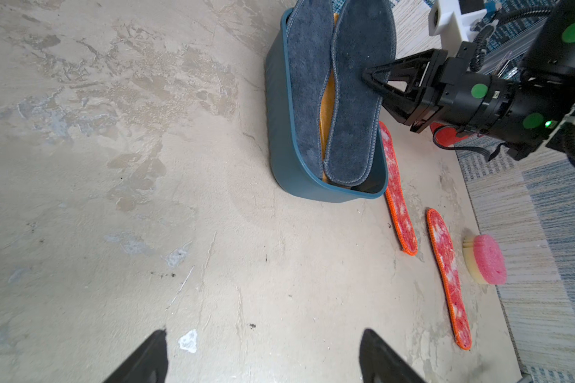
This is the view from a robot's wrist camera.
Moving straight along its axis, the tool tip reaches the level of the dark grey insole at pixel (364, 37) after 32.1 cm.
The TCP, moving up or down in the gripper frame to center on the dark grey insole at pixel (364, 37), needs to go 13.4 cm up.
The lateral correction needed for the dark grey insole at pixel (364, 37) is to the right.
